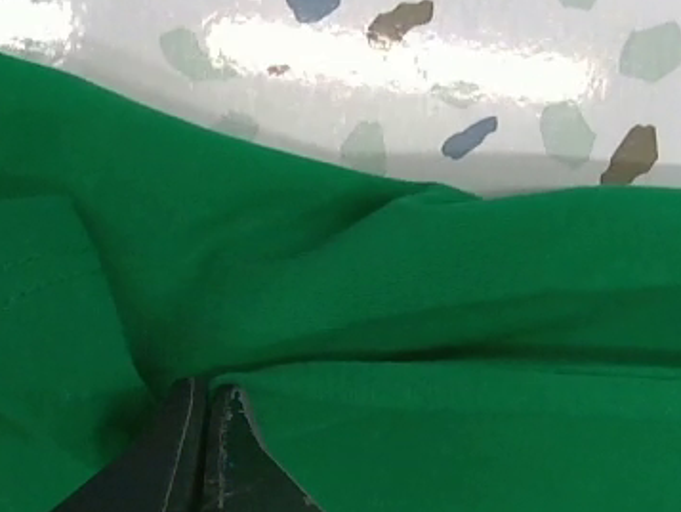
Measure how far the spot at <208, 115> and the spot at <596, 503> are from each other. (Unit: cm) Round it. Answer in a sentence.
=> It comes to 15 cm.
How far is the spot at <456, 29> from where the picture was taken in cm? Round it. Tell me briefly.
=> Estimated at 19 cm.
Could you estimate how far the spot at <184, 461> is from the camera in cm? Round it. Tell me briefly.
=> Close to 10 cm.
Say how far the spot at <655, 270> is from the spot at <90, 272>. (Unit: cm) Round it. Tell me briefly.
=> Somewhere around 14 cm.
